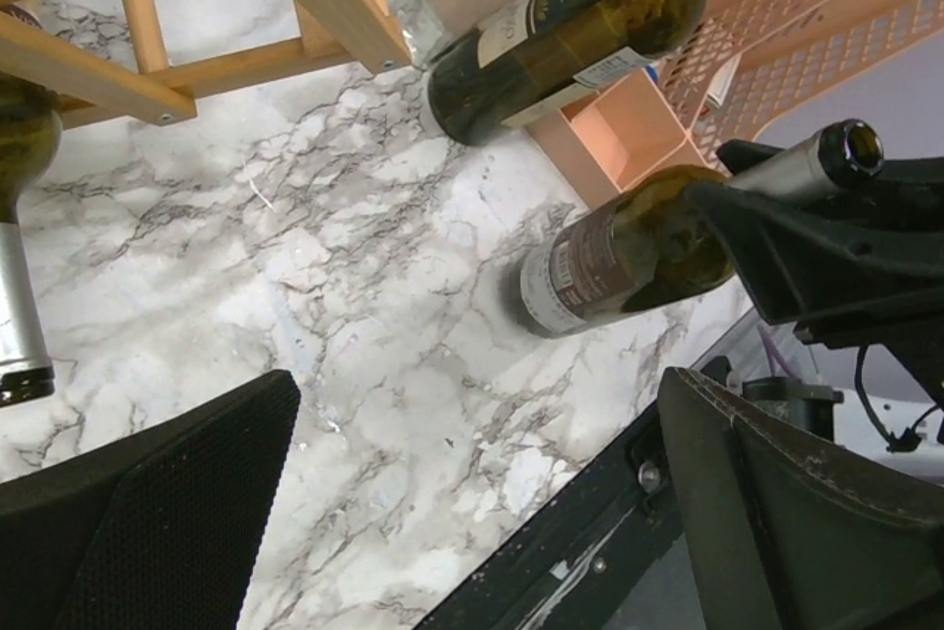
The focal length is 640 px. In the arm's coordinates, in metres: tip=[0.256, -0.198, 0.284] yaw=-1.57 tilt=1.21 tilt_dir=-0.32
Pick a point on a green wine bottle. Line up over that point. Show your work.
Green wine bottle: at (637, 256)
Spot straight below the gripper: (179, 418)
Error right in the picture ≈ 0.190 m
Error up in the picture ≈ 0.090 m
Picture right, in the arm's axes = (cos(yaw), sin(yaw)) = (cos(-1.57), sin(-1.57)) = (0.001, -1.000)
Picture up, in the arm's axes = (-sin(yaw), cos(yaw)) = (1.000, 0.001)
Move = error right × picture right + error up × picture up = 0.190 × (0.001, -1.000) + 0.090 × (1.000, 0.001) = (0.090, -0.190) m
New position = tip + move = (0.256, -0.198) + (0.090, -0.190) = (0.346, -0.388) m
Length of the move = √(0.090² + (-0.190)²) = 0.210 m
Lined up before moving (within 0.02 m)? 0.210 ≥ 0.02, so no
